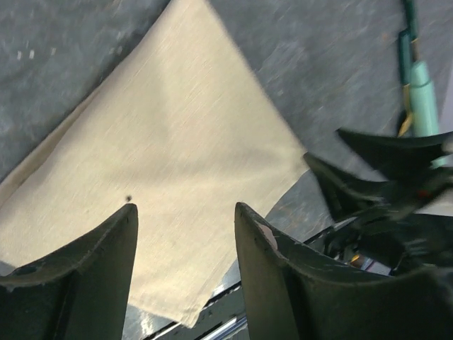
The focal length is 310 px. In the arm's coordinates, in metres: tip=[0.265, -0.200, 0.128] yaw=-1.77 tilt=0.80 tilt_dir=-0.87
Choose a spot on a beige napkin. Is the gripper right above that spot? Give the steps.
Beige napkin: pixel (176, 142)
Spot straight below the gripper: (106, 159)
Offset right in the image ~ 0.065 m
Offset up in the image ~ 0.006 m
Image right, in the arm's axes = (cos(yaw), sin(yaw)) = (cos(-1.77), sin(-1.77)) = (-0.198, -0.980)
Image up, in the arm's axes = (-sin(yaw), cos(yaw)) = (0.980, -0.198)
Move = offset right * image right + offset up * image up = 0.065 * (-0.198, -0.980) + 0.006 * (0.980, -0.198) = (-0.007, -0.065) m
Goal = tip + move = (0.265, -0.200) + (-0.007, -0.065) = (0.258, -0.265) m
Distance to move = sqrt((-0.007)**2 + (-0.065)**2) = 0.065 m
Lined up (within 0.02 m)? 0.065 >= 0.02, so no
